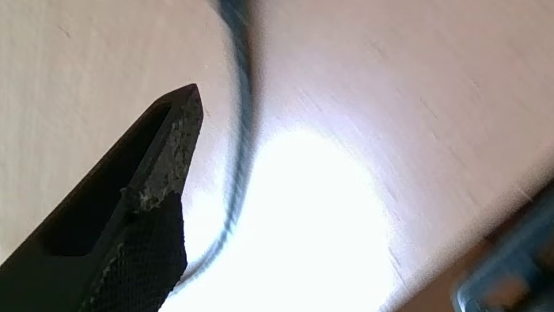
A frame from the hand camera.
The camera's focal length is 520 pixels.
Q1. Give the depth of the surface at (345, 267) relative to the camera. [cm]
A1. 24.1 cm

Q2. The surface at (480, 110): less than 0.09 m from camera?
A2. no

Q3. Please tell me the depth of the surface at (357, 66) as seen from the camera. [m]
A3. 0.168 m

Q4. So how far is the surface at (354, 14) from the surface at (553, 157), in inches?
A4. 3.4 in

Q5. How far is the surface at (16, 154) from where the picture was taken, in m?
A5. 0.251 m

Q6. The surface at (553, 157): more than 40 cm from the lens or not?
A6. no

